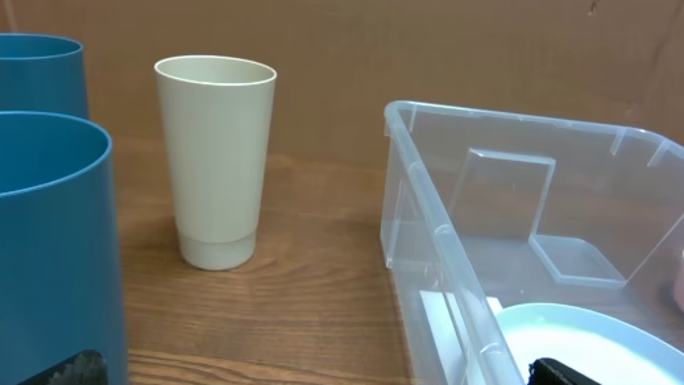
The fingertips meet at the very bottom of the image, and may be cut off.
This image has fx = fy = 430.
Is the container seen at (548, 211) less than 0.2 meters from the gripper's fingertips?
No
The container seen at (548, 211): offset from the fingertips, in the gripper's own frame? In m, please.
0.243 meters to the right, then 0.118 meters down, then 0.341 meters forward
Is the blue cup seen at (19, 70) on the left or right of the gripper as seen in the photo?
Left
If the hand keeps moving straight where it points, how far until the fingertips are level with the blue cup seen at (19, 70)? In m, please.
About 0.235 meters
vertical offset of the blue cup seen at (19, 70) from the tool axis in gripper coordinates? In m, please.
0.037 meters up
